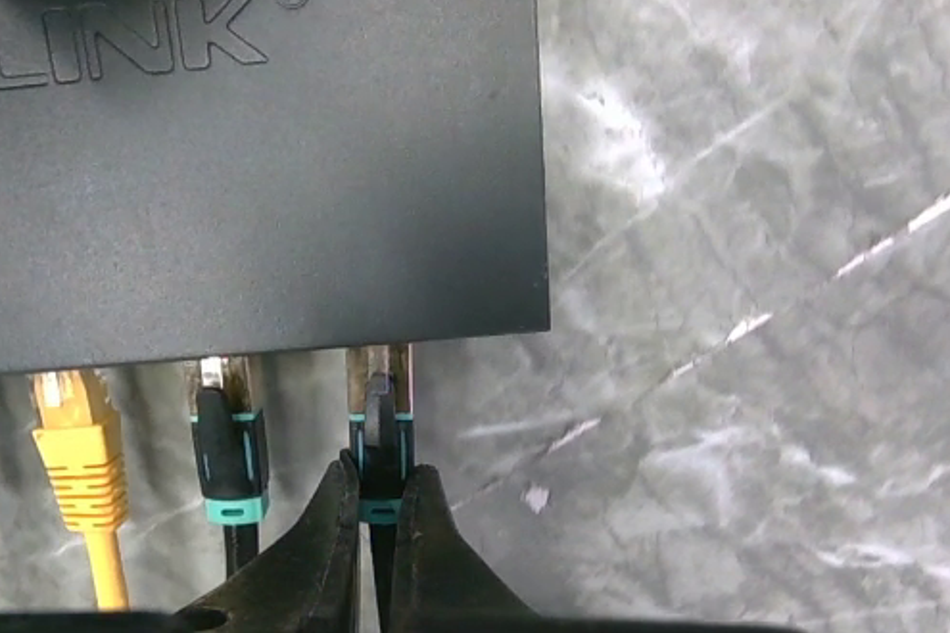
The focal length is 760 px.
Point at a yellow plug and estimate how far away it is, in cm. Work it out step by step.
Location: (79, 421)
Opposite edges: (55, 494), (125, 486)
Span in the image = √((125 − 55)² + (494 − 486)²) = 70 px
Physical span ≈ 1.3 cm
Depth = focal length × physical span ÷ span in the image = 760 × 1.3 ÷ 70 = 14.1 cm
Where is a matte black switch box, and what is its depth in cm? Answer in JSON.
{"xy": [93, 146], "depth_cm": 11.4}
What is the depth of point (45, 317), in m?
0.121
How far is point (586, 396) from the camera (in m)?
0.158
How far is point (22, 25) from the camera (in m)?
0.110
